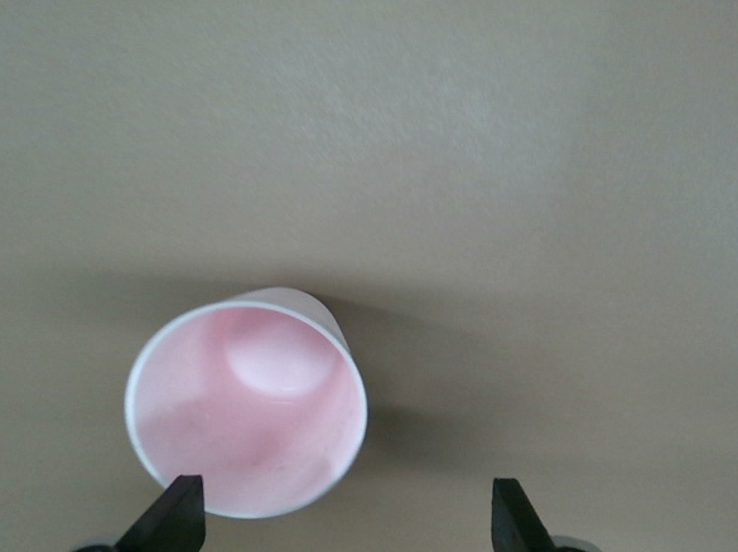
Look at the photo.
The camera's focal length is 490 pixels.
- Distance from the end of the fingers to the pink cup, please. Tell me briefly.
- The fingertips are 0.088m from the pink cup.
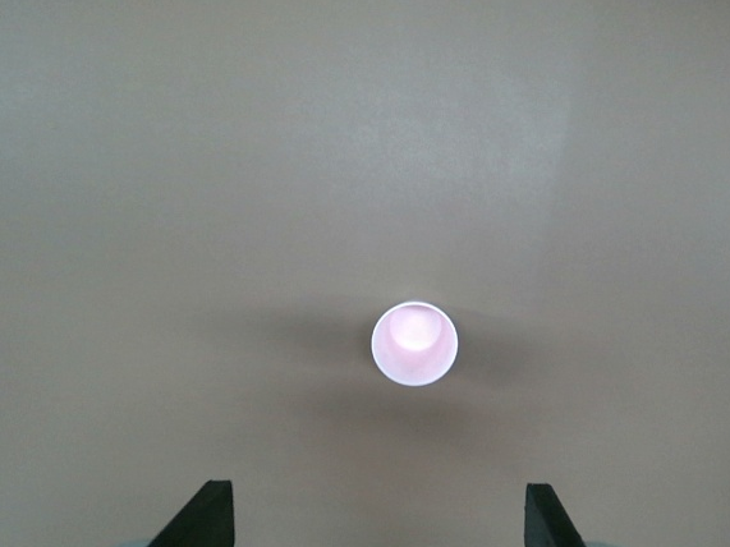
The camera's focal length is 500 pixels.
- Distance from the end of the fingers to the pink cup, please. Tell me briefly.
- The fingertips are 0.358m from the pink cup.
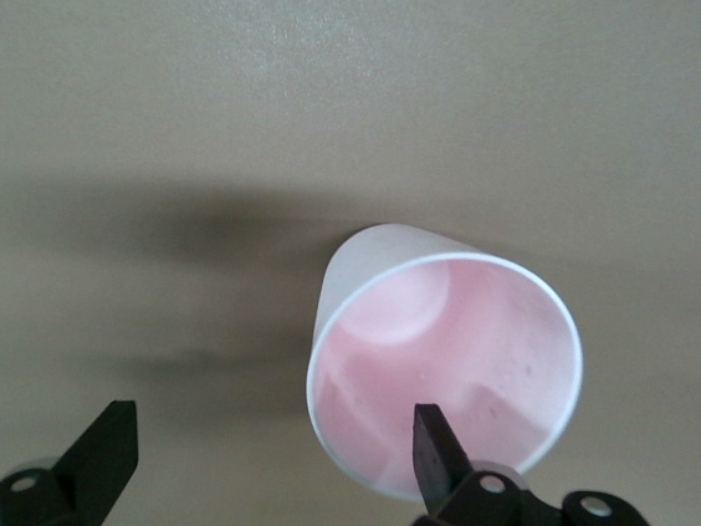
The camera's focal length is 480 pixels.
- Distance from the end of the fingers to the pink cup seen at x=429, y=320, please. Tell me briefly.
- The fingertips are 0.085m from the pink cup.
